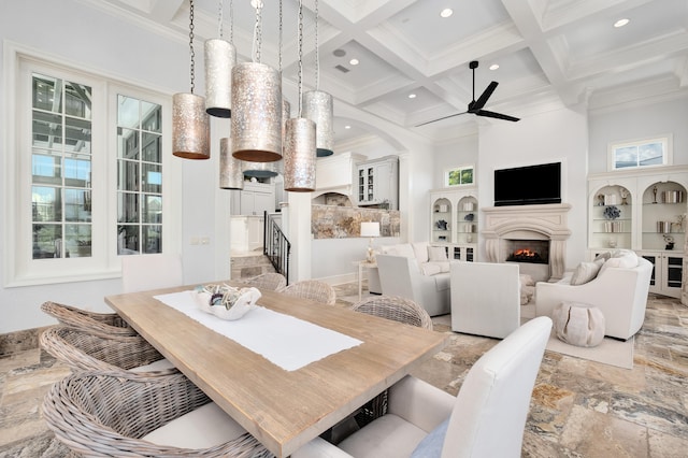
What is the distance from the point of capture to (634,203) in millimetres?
5336

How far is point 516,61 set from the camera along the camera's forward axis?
4781 mm

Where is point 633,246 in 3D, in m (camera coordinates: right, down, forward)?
(4.93, 0.30, 5.35)

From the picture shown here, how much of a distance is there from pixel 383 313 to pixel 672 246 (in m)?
6.08

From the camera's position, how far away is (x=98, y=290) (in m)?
3.18

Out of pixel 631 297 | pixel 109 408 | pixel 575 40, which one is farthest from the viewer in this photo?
pixel 575 40

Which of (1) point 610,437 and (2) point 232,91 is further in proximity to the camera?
(1) point 610,437

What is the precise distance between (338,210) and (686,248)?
17.9ft

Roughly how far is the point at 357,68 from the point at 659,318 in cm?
526

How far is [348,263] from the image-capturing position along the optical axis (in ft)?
21.6

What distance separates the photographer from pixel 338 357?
3.72 feet

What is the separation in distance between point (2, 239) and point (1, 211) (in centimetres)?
24

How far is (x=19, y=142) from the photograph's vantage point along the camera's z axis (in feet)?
9.27

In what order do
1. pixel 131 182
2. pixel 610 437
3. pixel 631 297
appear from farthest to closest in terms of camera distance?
pixel 131 182
pixel 631 297
pixel 610 437

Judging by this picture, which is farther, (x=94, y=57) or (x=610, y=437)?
(x=94, y=57)

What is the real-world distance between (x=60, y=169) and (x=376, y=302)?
132 inches

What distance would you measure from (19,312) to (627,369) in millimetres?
5153

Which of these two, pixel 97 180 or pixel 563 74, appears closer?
pixel 97 180

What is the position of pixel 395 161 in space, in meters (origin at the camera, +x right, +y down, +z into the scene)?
(1.28, -1.69, 7.91)

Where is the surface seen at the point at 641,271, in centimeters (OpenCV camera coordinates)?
(283, 40, 299)

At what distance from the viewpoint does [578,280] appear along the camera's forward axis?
10.8ft

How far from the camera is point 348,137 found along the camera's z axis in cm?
877

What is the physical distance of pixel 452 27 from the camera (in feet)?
13.2
